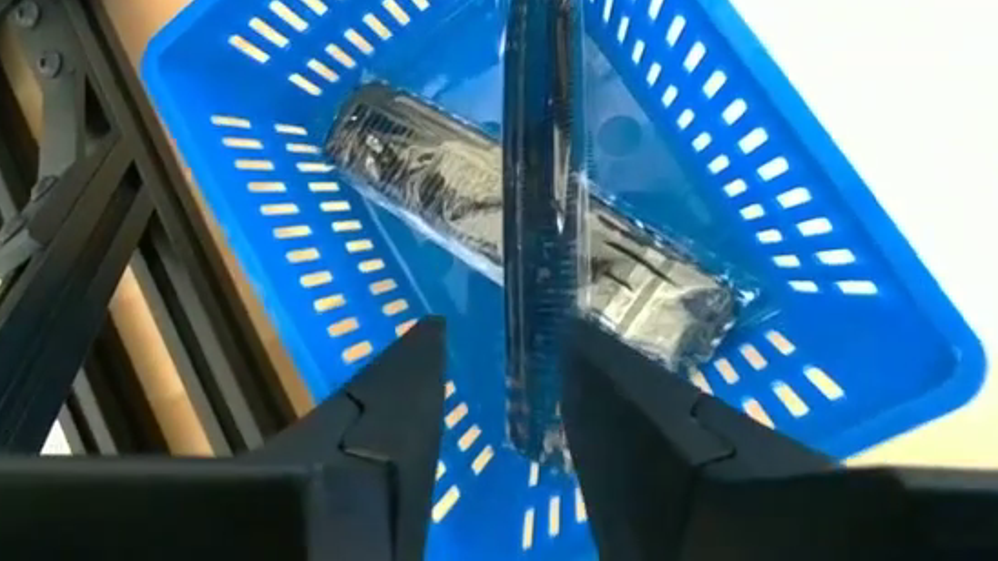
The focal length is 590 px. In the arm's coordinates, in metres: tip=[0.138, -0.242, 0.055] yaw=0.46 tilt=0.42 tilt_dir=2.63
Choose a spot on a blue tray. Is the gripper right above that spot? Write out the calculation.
Blue tray: pixel (804, 252)
Spot straight below the gripper: (535, 302)
Error right in the picture: about 0.061 m
Error up in the picture: about 0.017 m
Picture right, in the arm's axes = (cos(yaw), sin(yaw)) = (cos(0.46), sin(0.46)) = (0.896, 0.444)
Picture up, in the arm's axes = (-sin(yaw), cos(yaw)) = (-0.444, 0.896)
Move = error right * picture right + error up * picture up = 0.061 * (0.896, 0.444) + 0.017 * (-0.444, 0.896) = (0.047, 0.042) m
Target = tip + move = (0.138, -0.242) + (0.047, 0.042) = (0.185, -0.200) m
Distance to move = sqrt(0.047^2 + 0.042^2) = 0.063 m
Lined up (within 0.02 m)? 0.063 >= 0.02, so no
